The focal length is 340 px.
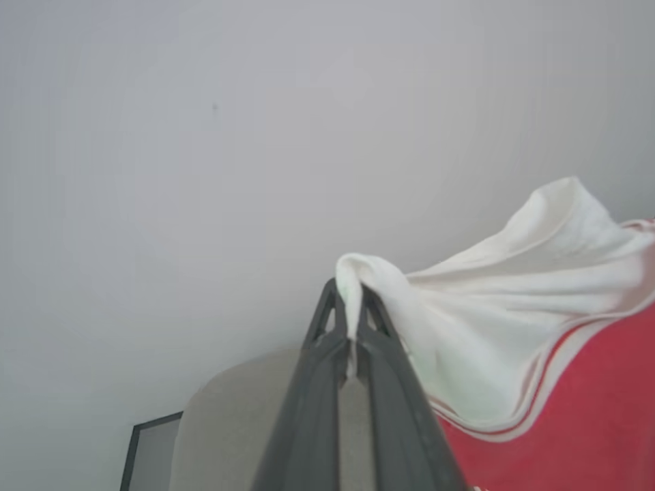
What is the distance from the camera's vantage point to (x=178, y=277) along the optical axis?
21.56 inches

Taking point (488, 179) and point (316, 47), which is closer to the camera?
point (316, 47)

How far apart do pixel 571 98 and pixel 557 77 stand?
0.04 meters

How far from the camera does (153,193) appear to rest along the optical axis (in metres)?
0.45

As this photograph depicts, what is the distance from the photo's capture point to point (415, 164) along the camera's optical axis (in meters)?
0.46

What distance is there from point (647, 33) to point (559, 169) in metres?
0.20

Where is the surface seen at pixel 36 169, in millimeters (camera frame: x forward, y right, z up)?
(405, -342, 90)

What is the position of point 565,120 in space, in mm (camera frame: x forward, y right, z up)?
(438, 337, 177)

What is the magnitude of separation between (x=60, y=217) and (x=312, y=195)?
1.091 ft

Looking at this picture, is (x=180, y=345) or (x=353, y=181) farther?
(x=180, y=345)

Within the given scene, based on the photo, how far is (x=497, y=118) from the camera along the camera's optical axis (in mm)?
426

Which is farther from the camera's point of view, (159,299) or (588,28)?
(159,299)

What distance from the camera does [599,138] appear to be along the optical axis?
1.527 feet

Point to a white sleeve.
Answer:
(497, 307)

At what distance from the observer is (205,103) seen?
37.7cm

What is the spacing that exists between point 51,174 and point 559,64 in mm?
638

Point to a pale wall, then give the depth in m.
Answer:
(190, 136), 0.401 m

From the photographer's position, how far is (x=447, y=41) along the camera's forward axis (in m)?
0.36

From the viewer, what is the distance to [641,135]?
469mm
